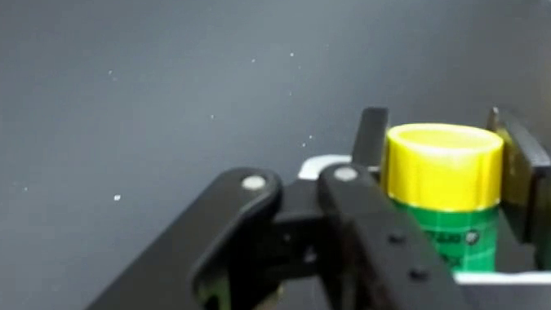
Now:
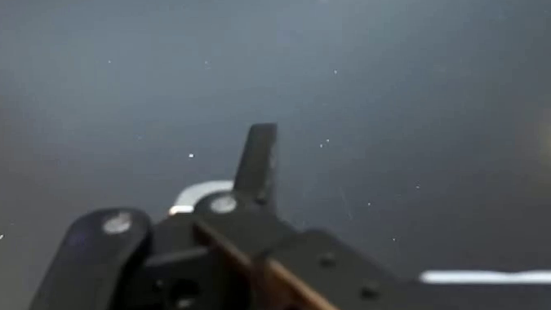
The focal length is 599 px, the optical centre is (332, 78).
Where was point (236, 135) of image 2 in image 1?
[181, 157]
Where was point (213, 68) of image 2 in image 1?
[124, 78]
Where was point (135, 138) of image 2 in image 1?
[20, 193]
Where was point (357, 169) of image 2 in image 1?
hidden
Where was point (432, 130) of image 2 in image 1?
[434, 100]
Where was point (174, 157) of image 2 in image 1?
[92, 206]
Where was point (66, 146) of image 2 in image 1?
out of view
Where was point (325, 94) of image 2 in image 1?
[288, 82]
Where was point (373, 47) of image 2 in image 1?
[329, 21]
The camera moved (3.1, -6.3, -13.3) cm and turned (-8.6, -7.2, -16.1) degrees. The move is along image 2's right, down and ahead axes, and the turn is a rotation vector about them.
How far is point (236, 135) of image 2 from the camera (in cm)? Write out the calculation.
Match in image 1: (181, 157)
Lens distortion: small
Corrected for the turn = (181, 157) rotated by (8.6, 7.2, 16.1) degrees = (256, 34)
Shift in y = 34 - 135 = -101 px
Pixels from centre = 34 - 78 = -44 px
Depth = (focal length · move down - pixels from centre · move ahead) / shift = (599 · (-6.3) - (-44) · (-13.3)) / (-101) = (-3773.7 - 585.2) / (-101) = -4358.9 / (-101) = 43.2 cm
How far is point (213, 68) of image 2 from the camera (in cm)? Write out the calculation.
Match in image 1: (124, 78)
Lens distortion: small
Corrected for the turn = (124, 78) rotated by (8.6, 7.2, 16.1) degrees = (222, -57)
Shift in y = -57 - 68 = -125 px
Pixels from centre = -57 - 78 = -135 px
Depth = (focal length · move down - pixels from centre · move ahead) / shift = (599 · (-6.3) - (-135) · (-13.3)) / (-125) = (-3773.7 - 1795.5) / (-125) = -5569.2 / (-125) = 44.6 cm
